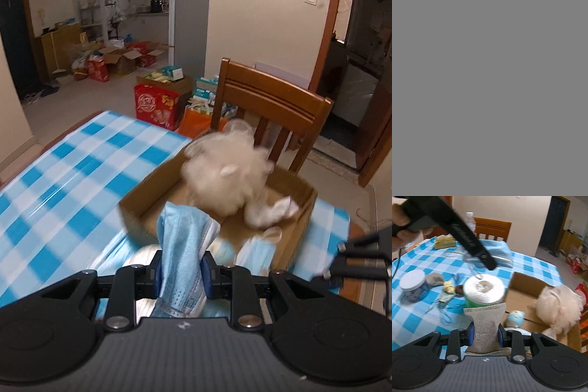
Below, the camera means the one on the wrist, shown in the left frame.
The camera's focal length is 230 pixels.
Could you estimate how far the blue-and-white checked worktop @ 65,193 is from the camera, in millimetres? 420 millimetres
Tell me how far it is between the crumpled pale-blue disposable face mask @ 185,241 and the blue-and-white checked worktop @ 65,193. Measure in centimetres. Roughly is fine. 40 centimetres
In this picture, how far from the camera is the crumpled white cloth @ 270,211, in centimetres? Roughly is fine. 37 centimetres
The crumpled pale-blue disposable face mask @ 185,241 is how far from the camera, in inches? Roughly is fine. 5 inches
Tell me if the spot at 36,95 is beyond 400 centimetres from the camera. no
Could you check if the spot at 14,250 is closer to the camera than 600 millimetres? yes
